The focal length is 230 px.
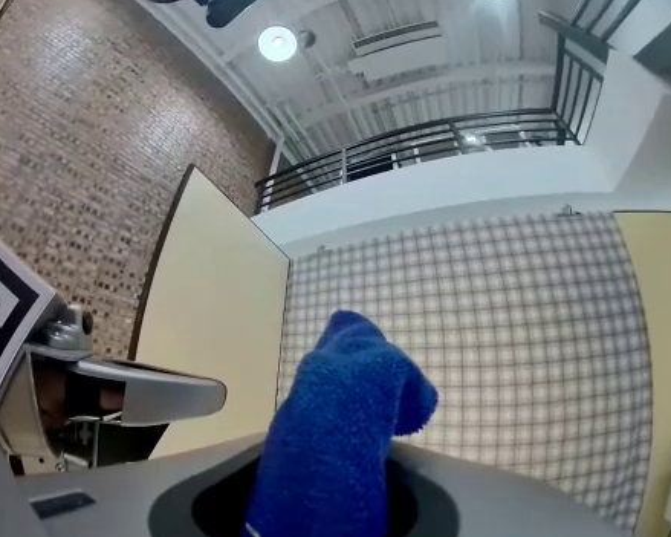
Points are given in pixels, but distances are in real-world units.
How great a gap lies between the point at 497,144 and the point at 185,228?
247.7cm

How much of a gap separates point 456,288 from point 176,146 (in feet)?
9.265

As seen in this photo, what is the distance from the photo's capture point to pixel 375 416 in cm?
6.8

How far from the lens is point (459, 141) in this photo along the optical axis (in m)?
1.994

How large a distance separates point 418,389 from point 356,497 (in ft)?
0.164

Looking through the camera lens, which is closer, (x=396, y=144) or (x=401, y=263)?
(x=401, y=263)

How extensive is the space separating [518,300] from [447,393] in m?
0.485

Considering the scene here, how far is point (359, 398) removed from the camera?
0.070 metres

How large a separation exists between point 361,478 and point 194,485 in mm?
51

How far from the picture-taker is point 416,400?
8.5 cm

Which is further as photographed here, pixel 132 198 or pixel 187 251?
pixel 132 198

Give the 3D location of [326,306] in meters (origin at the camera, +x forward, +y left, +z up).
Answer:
(1.187, 0.047, -0.197)

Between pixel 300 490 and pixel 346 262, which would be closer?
pixel 300 490

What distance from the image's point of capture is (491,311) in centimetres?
85.7

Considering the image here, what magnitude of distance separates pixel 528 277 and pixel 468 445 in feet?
2.386

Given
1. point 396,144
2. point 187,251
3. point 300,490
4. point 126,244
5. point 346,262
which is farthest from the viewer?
point 396,144

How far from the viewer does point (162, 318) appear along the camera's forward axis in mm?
591

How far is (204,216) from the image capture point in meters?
0.791

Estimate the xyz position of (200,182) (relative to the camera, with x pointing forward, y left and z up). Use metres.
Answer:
(0.779, 0.490, 0.338)

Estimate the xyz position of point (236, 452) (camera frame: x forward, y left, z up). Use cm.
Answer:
(6.3, 3.6, -6.6)

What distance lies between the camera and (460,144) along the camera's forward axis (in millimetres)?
1975

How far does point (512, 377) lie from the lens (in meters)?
0.720

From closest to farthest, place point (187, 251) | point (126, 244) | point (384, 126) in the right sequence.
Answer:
point (187, 251) → point (126, 244) → point (384, 126)
